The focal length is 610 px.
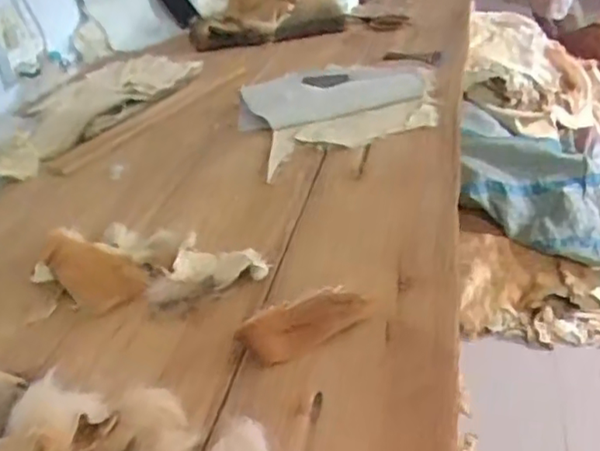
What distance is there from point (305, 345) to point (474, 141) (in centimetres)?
127.8

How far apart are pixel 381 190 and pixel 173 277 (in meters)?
0.30

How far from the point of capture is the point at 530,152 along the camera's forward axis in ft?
5.67

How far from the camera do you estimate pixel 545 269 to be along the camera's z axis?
1599 millimetres

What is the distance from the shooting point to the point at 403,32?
1317 mm

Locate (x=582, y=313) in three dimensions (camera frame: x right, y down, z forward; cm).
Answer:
(73.8, 23.0, 158.6)

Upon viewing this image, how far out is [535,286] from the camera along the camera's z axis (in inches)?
62.87

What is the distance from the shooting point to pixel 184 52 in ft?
4.48

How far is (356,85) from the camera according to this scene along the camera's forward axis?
102.2cm

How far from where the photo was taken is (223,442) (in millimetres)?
496

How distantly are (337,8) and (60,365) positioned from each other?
1.09 metres

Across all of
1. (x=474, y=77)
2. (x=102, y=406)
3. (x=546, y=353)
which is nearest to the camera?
(x=102, y=406)

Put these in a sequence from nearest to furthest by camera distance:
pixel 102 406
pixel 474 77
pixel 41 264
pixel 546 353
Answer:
pixel 102 406, pixel 41 264, pixel 546 353, pixel 474 77

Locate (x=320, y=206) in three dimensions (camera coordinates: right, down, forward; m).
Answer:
(0.026, -0.025, 0.790)

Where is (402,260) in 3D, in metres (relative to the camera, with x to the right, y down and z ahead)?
(0.116, 0.040, 0.689)

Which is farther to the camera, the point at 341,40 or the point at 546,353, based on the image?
the point at 546,353

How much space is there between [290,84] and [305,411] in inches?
25.12

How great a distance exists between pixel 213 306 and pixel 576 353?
1213 millimetres

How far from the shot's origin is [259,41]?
1338 millimetres

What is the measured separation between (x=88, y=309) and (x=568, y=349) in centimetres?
128.6

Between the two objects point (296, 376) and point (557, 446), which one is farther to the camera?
point (557, 446)

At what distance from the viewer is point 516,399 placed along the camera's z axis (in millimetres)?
1453

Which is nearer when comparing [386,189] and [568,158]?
[386,189]
